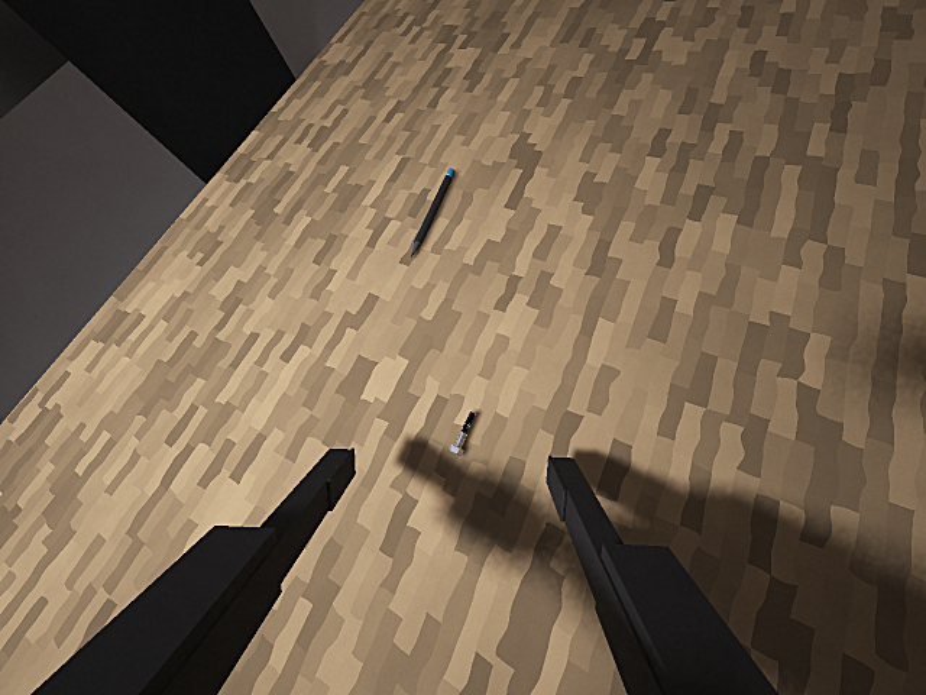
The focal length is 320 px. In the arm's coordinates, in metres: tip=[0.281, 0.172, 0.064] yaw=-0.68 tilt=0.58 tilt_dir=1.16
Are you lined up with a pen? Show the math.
Pen: at (433, 210)
Where the gripper would land: (460, 465)
Offset right in the picture ≈ -0.030 m
Offset up in the picture ≈ 0.202 m
Picture right, in the arm's axes = (cos(yaw), sin(yaw)) = (cos(-0.68), sin(-0.68)) = (0.778, -0.629)
Picture up, in the arm's axes = (-sin(yaw), cos(yaw)) = (0.629, 0.778)
Move = offset right * picture right + offset up * picture up = -0.030 * (0.778, -0.629) + 0.202 * (0.629, 0.778) = (0.104, 0.176) m
New position = tip + move = (0.281, 0.172) + (0.104, 0.176) = (0.385, 0.348) m
Distance to move = sqrt(0.104^2 + 0.176^2) = 0.204 m
Lined up (within 0.02 m)? 0.204 >= 0.02, so no
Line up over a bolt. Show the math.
Bolt: at (462, 435)
Where the gripper would land: (460, 465)
Offset right in the picture ≈ 0.002 m
Offset up in the picture ≈ 0.018 m
Picture right, in the arm's axes = (cos(yaw), sin(yaw)) = (cos(-0.68), sin(-0.68)) = (0.778, -0.629)
Picture up, in the arm's axes = (-sin(yaw), cos(yaw)) = (0.629, 0.778)
Move = offset right * picture right + offset up * picture up = 0.002 * (0.778, -0.629) + 0.018 * (0.629, 0.778) = (0.013, 0.013) m
New position = tip + move = (0.281, 0.172) + (0.013, 0.013) = (0.294, 0.185) m
Distance to move = sqrt(0.013^2 + 0.013^2) = 0.018 m
Already lined up (within 0.02 m)? 0.018 < 0.02, so yes
